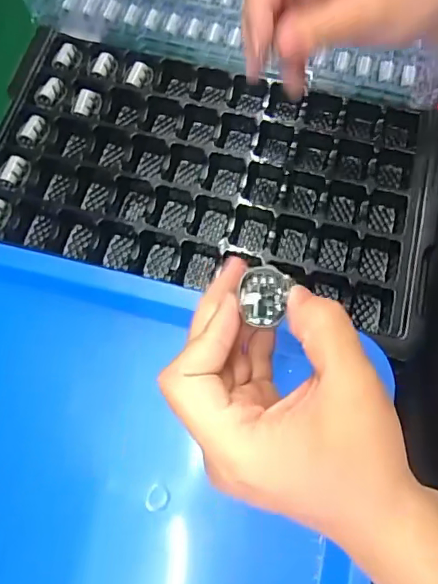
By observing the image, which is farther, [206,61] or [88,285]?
[206,61]

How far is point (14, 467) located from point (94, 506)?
0.271 feet

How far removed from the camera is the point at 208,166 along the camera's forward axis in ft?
1.283

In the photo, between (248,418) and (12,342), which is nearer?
(248,418)

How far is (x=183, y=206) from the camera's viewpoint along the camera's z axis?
407mm

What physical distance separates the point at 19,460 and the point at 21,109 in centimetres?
28.8

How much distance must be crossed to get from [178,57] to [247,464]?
340mm

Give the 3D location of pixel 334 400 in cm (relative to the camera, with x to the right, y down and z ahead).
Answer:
(5.1, 4.4, 22.6)

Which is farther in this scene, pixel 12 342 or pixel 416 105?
pixel 12 342

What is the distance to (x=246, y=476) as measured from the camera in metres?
0.223

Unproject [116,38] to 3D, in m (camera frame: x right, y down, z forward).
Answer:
(-0.092, -0.230, 0.422)

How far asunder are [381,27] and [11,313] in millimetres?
347

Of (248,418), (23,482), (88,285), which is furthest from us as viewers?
(23,482)

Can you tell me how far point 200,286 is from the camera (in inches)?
15.52

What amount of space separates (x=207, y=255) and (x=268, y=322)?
16.6 centimetres

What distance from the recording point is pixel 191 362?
8.89 inches

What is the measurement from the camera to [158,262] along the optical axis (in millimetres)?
400

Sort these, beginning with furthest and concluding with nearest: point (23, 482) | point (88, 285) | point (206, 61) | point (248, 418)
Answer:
point (23, 482)
point (206, 61)
point (88, 285)
point (248, 418)

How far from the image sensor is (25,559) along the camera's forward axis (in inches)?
17.77

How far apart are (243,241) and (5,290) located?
188 millimetres

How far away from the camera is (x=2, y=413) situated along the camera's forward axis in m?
0.449

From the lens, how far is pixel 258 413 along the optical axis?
0.228 meters

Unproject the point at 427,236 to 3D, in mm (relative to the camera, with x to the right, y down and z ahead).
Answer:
(156, -43, 357)
